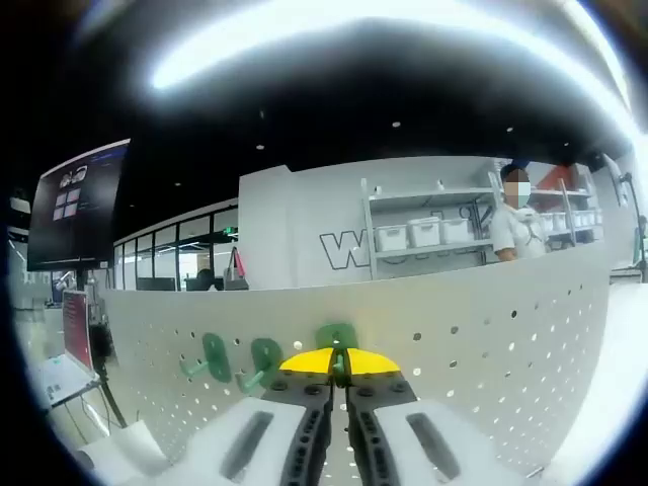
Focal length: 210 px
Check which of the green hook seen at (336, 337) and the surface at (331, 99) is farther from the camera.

surface at (331, 99)

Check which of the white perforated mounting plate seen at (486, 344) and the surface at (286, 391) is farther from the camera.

white perforated mounting plate seen at (486, 344)

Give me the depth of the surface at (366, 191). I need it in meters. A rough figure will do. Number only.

2.06

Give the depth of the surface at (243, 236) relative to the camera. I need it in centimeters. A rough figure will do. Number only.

271

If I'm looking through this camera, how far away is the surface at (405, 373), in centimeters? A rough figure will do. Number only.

12

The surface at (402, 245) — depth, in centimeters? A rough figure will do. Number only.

202

